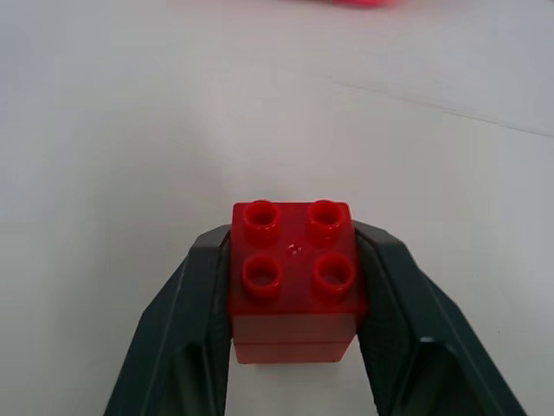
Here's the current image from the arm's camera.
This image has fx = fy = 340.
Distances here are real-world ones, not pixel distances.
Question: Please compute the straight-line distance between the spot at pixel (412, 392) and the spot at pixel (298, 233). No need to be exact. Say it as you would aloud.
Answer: thirty-eight millimetres

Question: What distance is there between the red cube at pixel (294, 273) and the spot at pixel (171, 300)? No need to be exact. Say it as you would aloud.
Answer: twenty-seven millimetres

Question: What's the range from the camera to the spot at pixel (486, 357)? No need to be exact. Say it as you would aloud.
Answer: fifty-eight millimetres

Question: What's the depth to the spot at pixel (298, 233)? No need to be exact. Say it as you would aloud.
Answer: eighty millimetres

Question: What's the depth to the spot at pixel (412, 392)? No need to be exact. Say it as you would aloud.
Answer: sixty-one millimetres

